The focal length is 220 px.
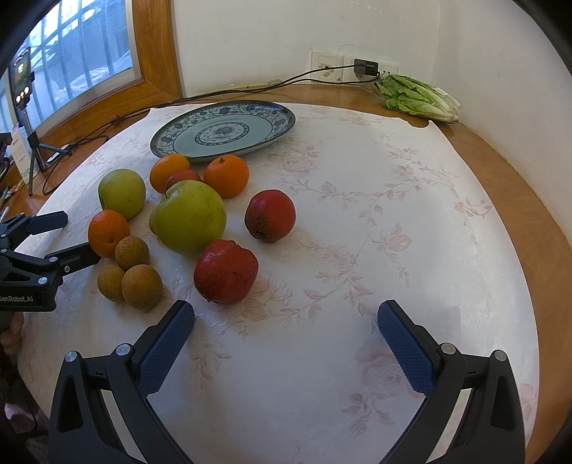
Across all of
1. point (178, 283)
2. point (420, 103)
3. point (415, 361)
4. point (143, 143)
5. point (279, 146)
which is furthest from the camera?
point (420, 103)

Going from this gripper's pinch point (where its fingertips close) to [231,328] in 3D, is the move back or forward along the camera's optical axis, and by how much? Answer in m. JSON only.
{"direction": "back", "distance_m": 0.020}

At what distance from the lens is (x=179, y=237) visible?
0.11 m

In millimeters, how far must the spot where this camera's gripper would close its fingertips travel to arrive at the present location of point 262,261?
29

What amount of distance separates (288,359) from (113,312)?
117mm

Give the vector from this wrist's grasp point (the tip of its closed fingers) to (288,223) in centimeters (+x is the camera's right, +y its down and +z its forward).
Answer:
(0.0, -4.6, 0.2)

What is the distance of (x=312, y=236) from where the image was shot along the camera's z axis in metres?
0.15

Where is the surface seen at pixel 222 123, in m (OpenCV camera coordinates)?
(-0.087, -0.158, 0.260)

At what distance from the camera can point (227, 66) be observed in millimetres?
398

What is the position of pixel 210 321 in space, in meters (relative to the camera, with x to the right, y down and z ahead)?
(-0.042, 0.045, 0.111)

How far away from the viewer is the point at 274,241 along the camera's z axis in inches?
5.46

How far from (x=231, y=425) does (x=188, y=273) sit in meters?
0.09

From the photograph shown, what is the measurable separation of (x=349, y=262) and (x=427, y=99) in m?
0.45

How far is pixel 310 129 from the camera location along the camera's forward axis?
0.26 m

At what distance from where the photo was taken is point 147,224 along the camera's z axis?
6.08 inches

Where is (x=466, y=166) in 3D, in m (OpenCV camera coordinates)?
(0.244, -0.100, 0.213)

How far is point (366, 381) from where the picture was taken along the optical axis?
0.09 meters

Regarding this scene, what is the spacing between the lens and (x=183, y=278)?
0.416 ft

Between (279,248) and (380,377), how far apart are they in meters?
0.10

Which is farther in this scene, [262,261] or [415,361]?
[262,261]

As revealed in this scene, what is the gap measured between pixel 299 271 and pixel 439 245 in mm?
112

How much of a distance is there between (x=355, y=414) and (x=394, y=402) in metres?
0.02

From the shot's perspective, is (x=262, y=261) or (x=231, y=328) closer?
(x=231, y=328)

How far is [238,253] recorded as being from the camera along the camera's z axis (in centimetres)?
10.7

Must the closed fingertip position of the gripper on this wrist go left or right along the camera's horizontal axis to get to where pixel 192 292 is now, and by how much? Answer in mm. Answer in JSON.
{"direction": "left", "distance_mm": 57}

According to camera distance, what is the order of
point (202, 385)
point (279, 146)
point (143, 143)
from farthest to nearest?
point (143, 143), point (279, 146), point (202, 385)
